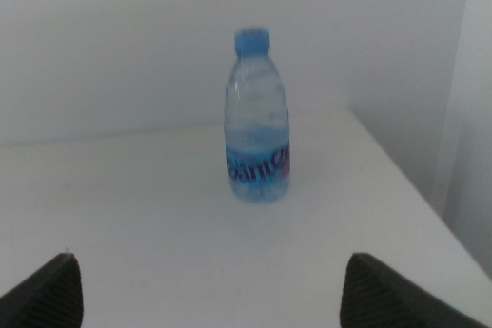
Hey, how wide's the bottle seen at (256, 124) in millimetres? Tell me briefly.
Answer: About 60 mm across.
